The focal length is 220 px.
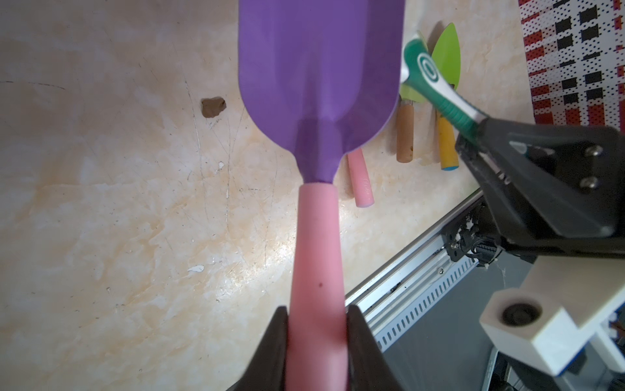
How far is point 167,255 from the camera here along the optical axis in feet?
0.823

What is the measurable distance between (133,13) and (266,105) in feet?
0.775

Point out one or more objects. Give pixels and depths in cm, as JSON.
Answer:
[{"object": "purple trowel", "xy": [317, 68], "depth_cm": 9.6}]

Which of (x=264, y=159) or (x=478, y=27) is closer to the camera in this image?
(x=264, y=159)

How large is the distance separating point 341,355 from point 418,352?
1.513ft

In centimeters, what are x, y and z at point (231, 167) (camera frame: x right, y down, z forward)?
(-10.2, -2.9, 26.6)

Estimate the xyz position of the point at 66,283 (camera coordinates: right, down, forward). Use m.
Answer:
(-0.250, 0.085, 0.220)

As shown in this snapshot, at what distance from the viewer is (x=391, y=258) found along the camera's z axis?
0.379 metres

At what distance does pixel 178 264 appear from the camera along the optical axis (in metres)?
0.256

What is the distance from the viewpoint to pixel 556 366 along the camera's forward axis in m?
0.105

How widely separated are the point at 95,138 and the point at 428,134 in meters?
0.441

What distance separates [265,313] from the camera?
0.302 m

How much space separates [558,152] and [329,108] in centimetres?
16.3

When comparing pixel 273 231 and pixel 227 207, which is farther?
pixel 273 231

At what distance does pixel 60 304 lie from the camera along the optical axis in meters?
0.220

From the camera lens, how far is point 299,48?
0.308 feet

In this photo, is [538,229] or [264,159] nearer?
[538,229]

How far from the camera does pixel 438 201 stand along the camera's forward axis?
0.401m
